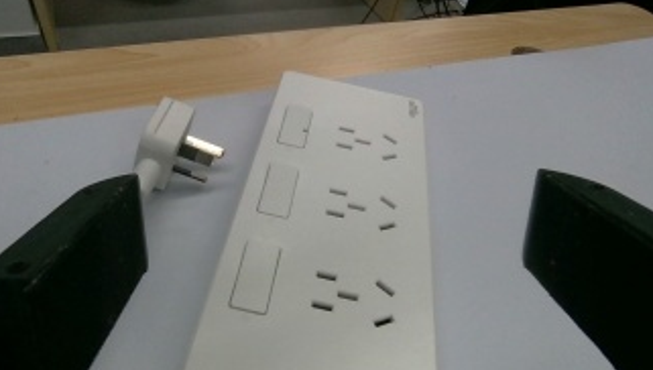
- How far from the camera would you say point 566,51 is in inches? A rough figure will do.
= 16
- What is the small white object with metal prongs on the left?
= an electrical plug
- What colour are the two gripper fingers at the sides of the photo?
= black
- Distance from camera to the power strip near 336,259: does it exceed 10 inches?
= No.
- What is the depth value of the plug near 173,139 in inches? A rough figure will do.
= 8
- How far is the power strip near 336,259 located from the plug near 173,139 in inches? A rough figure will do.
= 4
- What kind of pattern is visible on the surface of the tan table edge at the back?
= wood grain
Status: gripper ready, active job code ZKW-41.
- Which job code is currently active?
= ZKW-41
